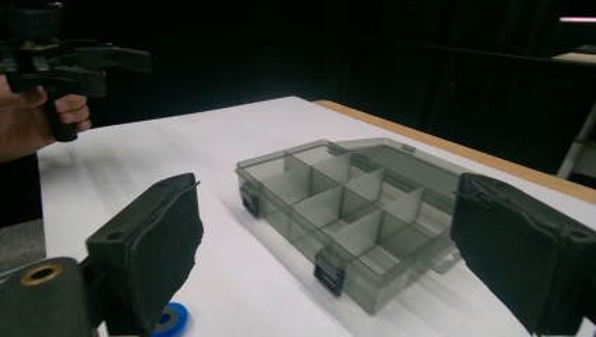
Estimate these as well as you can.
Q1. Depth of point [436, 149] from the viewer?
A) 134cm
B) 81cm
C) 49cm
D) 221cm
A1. C)

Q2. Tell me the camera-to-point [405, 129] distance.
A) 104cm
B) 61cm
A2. B)

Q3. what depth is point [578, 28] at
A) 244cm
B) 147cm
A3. B)

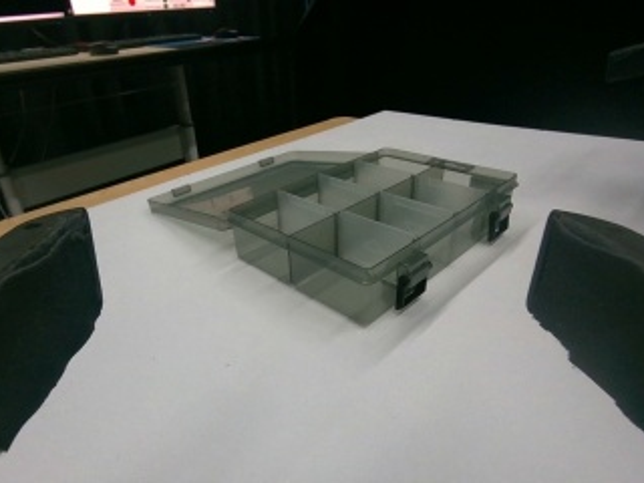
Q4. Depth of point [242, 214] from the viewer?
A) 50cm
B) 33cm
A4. B)

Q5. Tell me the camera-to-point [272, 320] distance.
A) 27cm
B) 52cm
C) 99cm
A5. A)

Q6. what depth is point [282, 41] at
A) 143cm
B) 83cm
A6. A)

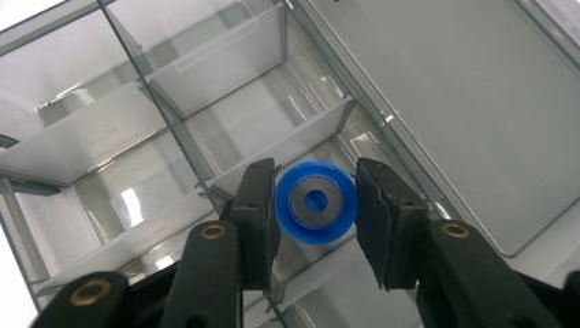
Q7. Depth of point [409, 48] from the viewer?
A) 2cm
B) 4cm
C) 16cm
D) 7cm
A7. C)

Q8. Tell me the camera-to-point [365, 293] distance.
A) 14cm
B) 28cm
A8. A)

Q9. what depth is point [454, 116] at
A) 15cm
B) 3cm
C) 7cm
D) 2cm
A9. A)

